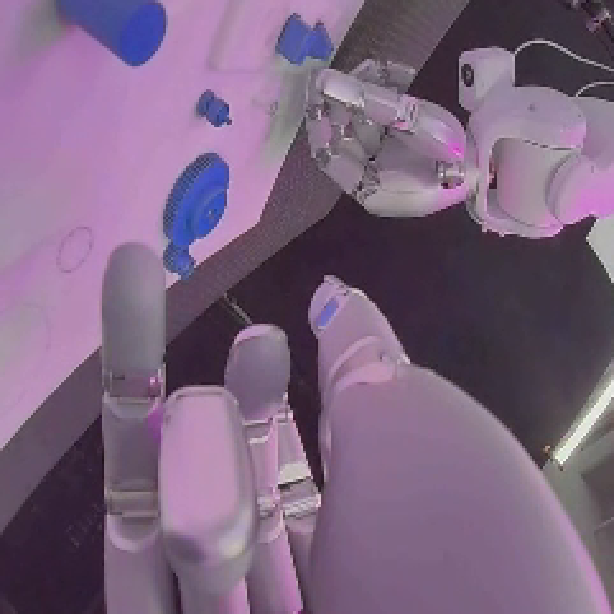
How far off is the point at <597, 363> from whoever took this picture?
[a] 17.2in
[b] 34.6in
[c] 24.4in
b
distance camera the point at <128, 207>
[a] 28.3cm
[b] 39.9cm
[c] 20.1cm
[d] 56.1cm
c
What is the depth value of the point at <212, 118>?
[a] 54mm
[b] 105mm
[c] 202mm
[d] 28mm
c
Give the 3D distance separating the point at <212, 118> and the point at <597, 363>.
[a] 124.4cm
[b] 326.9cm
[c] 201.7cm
a
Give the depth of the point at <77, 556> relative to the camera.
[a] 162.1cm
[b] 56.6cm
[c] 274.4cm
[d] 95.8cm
b
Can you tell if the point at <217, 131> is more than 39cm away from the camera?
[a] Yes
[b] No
b
